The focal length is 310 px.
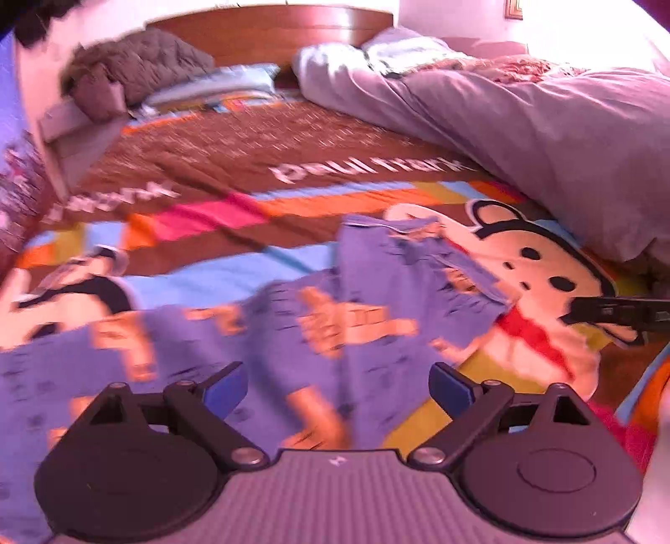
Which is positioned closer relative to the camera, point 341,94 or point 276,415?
point 276,415

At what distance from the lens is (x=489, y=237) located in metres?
0.390

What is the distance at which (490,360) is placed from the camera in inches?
9.10

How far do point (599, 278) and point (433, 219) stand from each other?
0.276m

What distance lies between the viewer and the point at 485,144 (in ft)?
1.712

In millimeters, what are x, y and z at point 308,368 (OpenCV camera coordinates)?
(-21, 53, 210)

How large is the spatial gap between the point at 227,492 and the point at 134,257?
34.9cm

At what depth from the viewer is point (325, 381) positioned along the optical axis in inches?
8.08

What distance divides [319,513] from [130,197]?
1.770 feet

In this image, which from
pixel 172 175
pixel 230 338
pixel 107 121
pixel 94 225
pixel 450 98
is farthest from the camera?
pixel 107 121

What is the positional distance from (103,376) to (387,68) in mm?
1351

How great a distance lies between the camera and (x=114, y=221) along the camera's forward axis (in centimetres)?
36.0

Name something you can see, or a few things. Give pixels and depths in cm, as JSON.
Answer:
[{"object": "bed cover", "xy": [235, 275], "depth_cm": 29.6}, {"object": "pale lilac duvet", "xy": [523, 117], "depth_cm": 40.7}, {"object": "pants", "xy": [389, 293], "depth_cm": 28.5}, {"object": "light blue pillow", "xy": [226, 84], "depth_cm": 110.8}, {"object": "grey-brown quilted blanket", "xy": [138, 70], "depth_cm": 82.4}, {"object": "wooden headboard", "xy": [268, 29], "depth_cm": 121.5}]

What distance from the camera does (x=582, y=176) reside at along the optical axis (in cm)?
33.5

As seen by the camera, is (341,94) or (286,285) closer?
(286,285)

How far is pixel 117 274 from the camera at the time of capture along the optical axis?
27.9 centimetres

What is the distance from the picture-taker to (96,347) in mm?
174

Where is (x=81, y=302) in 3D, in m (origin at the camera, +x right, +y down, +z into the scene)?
(-0.259, 0.011, 0.233)
